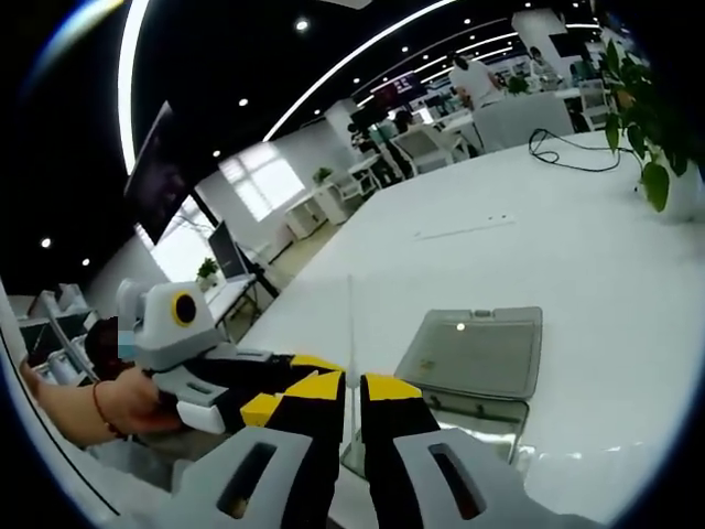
Pixel <216, 229> is how far from the camera?
a: 86 cm b: 39 cm c: 18 cm d: 8 cm
Answer: a
what is distance of pixel <258, 142> to the camera
a: 979 cm b: 3949 cm c: 487 cm d: 1966 cm
Answer: c
How far is pixel <269, 224> from pixel <258, 142>?
a: 220 cm b: 102 cm
Answer: a
distance from camera to pixel <269, 224>?
a: 122 cm b: 312 cm c: 500 cm d: 195 cm
Answer: c
